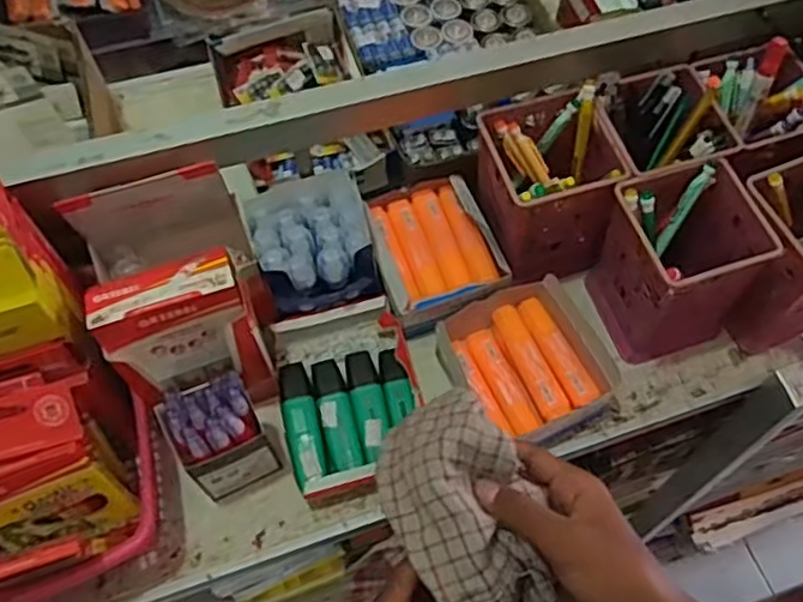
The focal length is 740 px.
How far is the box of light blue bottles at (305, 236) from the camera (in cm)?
62.1
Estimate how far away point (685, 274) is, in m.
0.569
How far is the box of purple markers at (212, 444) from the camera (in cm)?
54.7
